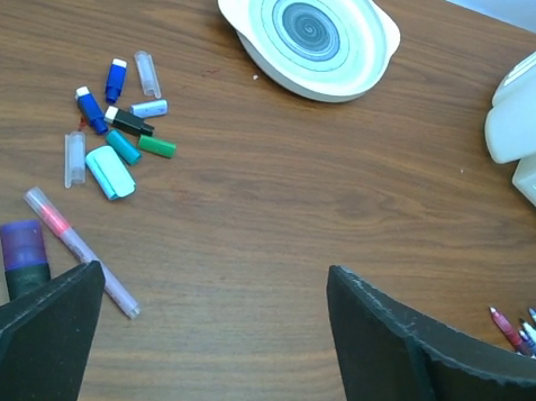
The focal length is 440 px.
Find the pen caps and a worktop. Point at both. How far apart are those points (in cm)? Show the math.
Pen caps: at (129, 124), depth ~ 35.9 cm
Worktop: at (241, 209), depth ~ 38.3 cm
Difference in the image plane ~ 11.5 cm
Depth difference = 38.3 - 35.9 = 2.4 cm
Straight-line distance = sqrt(difference in the image plane**2 + depth difference**2) = sqrt(11.5**2 + 2.4**2) = 11.7 cm
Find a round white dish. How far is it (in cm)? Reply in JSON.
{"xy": [309, 24], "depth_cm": 47.7}
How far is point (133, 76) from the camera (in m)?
0.387
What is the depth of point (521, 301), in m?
0.472
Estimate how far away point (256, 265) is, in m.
0.371
